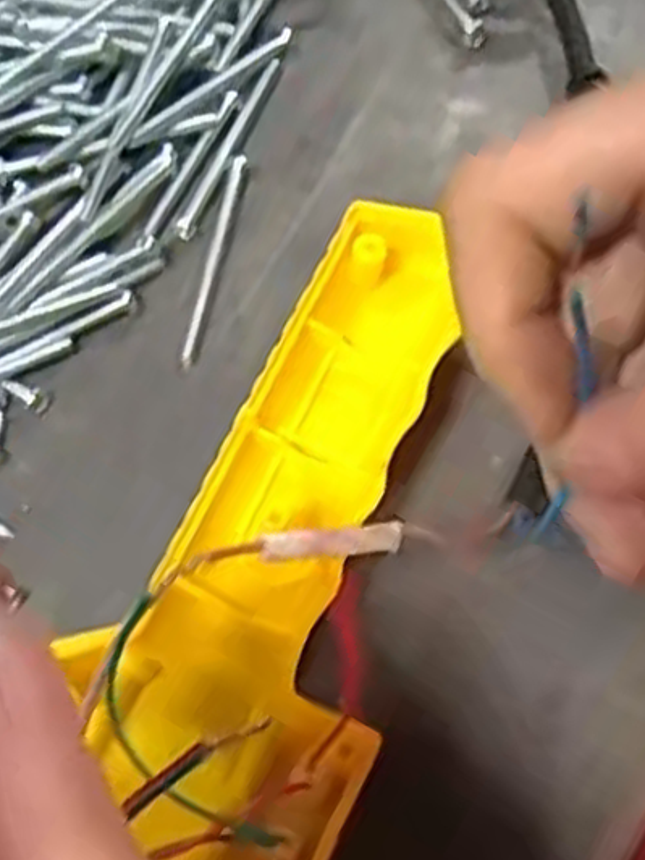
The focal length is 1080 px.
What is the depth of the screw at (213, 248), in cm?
26.8
